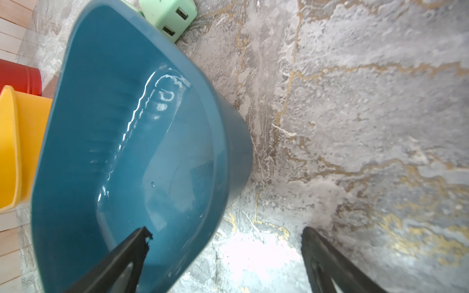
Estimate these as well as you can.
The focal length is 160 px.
To line the hand up with the green plug at pixel column 170, row 15, how far left or right, and how far up or down? Roughly is fine. Answer in a sentence.
Answer: Jog 5cm left and 12cm up.
Identify whether the teal bin at pixel column 145, row 159 is left or right of the gripper in the image. Tell me briefly.
Answer: Should be left.
Project the fingertip-to-green plug at pixel column 170, row 15 vector onto the approach axis: how long is it? Roughly is fine. Tell me briefly.
Answer: 10cm along the approach axis.
What is the depth gap between the gripper fingertips and the teal bin at pixel column 145, row 159, along the approach direction only? Roughly is fine. Tell me briefly.
Answer: 9cm along the approach axis.
